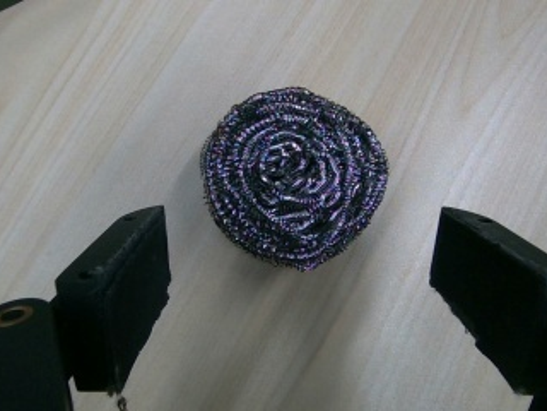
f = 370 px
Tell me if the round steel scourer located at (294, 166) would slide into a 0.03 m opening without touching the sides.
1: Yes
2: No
2
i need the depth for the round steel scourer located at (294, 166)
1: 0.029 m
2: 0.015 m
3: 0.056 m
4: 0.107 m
4
